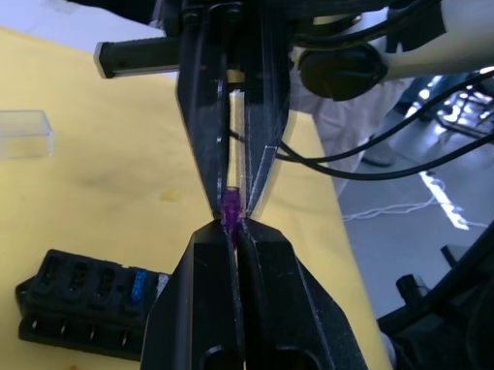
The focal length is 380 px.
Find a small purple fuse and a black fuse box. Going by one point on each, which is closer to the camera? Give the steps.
Small purple fuse: at (231, 201), depth ≈ 9.4 cm
Black fuse box: at (89, 304), depth ≈ 19.8 cm
Depths: 9.4 < 19.8
Closer: small purple fuse
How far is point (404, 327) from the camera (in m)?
0.71
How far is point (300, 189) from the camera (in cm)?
39.4
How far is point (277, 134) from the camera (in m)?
0.10
